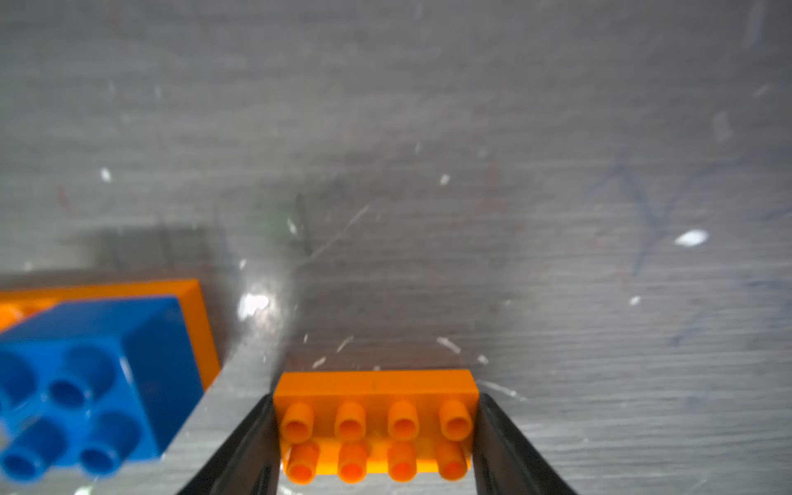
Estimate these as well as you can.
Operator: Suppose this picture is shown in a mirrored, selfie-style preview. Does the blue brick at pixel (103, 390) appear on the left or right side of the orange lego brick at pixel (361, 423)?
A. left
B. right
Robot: B. right
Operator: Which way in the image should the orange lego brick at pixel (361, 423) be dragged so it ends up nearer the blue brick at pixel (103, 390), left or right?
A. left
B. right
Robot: A. left
